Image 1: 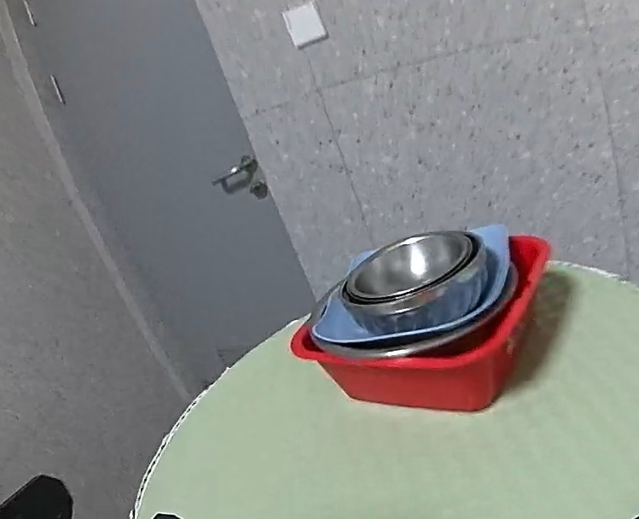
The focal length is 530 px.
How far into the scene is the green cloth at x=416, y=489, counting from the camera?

358 millimeters

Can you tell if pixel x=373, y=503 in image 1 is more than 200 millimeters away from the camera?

yes

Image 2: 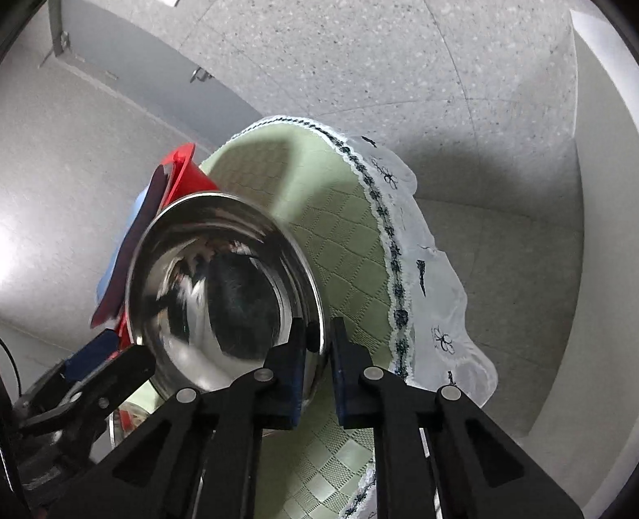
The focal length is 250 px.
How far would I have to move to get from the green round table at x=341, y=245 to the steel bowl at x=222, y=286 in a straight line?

87 millimeters

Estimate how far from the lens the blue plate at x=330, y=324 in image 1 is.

464 millimeters

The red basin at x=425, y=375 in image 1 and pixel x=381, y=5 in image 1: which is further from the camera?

pixel x=381, y=5 in image 1

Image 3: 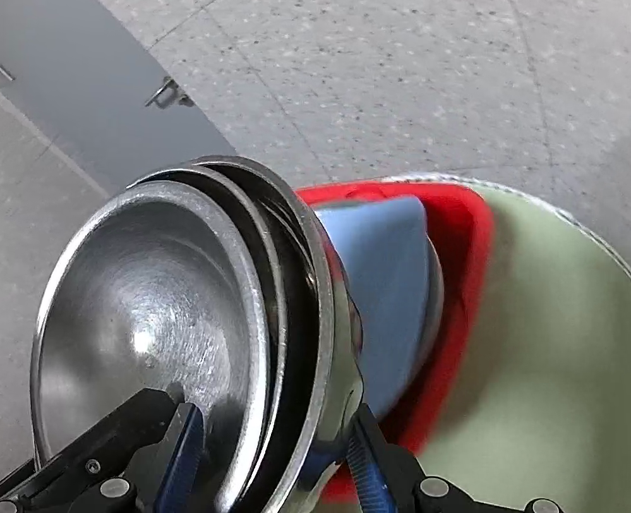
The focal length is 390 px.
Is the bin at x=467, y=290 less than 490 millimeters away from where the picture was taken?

yes

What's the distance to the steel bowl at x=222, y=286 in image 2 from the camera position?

167 millimeters

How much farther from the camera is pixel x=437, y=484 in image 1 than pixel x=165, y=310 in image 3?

203 millimeters

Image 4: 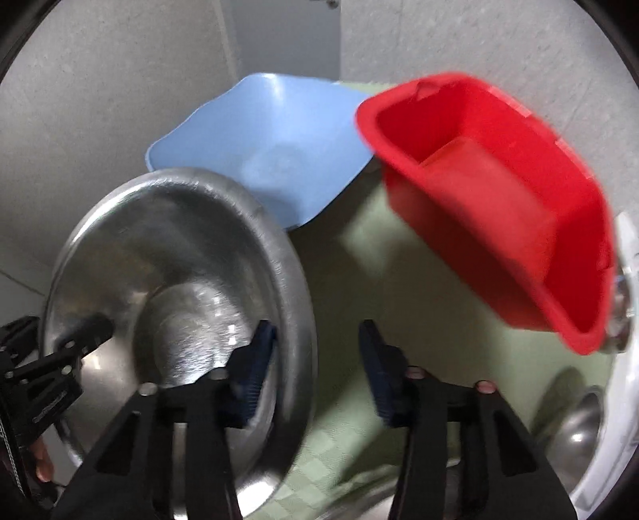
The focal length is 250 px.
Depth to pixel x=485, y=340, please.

183 millimeters

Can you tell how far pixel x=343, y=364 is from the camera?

188 millimeters

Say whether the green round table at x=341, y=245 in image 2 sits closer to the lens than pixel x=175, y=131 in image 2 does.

yes

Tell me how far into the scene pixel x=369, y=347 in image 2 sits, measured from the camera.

113 millimeters

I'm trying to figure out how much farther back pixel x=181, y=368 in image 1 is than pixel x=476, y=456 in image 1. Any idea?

1713 millimeters

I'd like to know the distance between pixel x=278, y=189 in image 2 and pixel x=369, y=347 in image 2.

149 millimeters

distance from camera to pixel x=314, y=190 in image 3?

316 millimeters

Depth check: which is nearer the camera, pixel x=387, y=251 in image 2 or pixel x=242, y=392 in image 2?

pixel x=242, y=392 in image 2

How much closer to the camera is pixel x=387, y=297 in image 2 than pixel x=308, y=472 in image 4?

35 millimeters

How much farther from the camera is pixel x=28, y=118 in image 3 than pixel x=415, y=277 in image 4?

1078 millimeters

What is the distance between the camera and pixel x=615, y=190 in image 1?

912 millimeters

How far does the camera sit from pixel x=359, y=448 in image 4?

158 millimeters

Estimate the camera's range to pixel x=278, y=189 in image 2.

206 millimeters

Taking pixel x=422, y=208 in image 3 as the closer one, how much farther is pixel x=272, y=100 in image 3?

683 millimeters

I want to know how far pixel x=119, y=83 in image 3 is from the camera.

1047 millimeters

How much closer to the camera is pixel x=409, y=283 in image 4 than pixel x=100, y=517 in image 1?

1550 millimeters

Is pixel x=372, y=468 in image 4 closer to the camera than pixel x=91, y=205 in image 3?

yes

